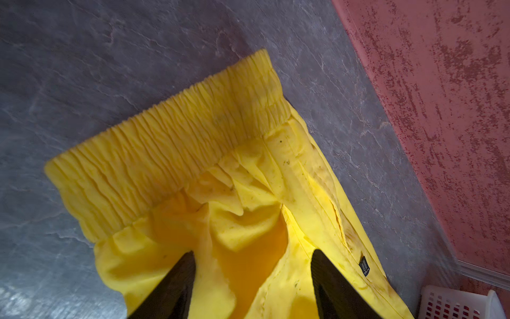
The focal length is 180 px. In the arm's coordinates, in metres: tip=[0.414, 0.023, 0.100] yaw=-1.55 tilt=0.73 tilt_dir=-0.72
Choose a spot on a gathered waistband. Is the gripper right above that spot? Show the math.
Gathered waistband: pixel (165, 146)
Going straight down, the gripper lands at: (203, 220)
Error right in the image ≈ -0.035 m
Error up in the image ≈ 0.063 m
Image right, in the arm's axes = (cos(yaw), sin(yaw)) = (cos(-1.55), sin(-1.55)) = (0.021, -1.000)
Image up, in the arm's axes = (-sin(yaw), cos(yaw)) = (1.000, 0.021)
Move = error right × image right + error up × image up = -0.035 × (0.021, -1.000) + 0.063 × (1.000, 0.021) = (0.062, 0.036) m
Goal = tip + move = (0.414, 0.023) + (0.062, 0.036) = (0.476, 0.059) m
Length of the move = √(0.062² + 0.036²) = 0.072 m
Lined up (within 0.02 m)? 0.072 ≥ 0.02, so no
